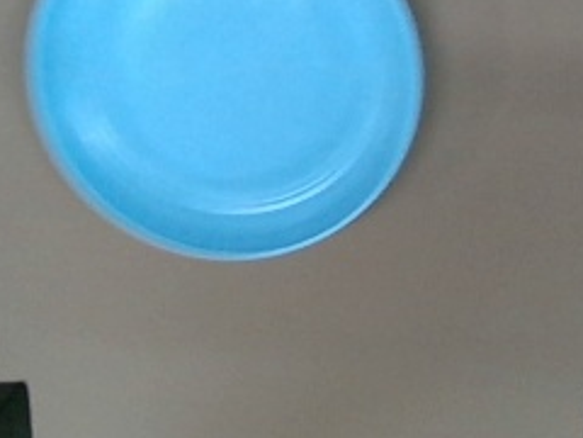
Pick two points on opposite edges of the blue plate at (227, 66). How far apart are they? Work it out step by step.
True size: about 20.1 cm
Edge pixels: (27, 73), (421, 73)
Apparent size = 421 - 27 = 394 px
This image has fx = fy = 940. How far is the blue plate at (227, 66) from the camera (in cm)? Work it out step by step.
Distance = focal length * true size / apparent size = 940 * 20.1 / 394 = 48.0 cm
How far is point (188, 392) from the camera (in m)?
0.569
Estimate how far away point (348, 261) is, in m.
0.539
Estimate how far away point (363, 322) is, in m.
0.552
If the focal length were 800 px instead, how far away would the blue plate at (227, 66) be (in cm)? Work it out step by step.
Distance = focal length * true size / apparent size = 800 * 20.1 / 394 = 40.8 cm
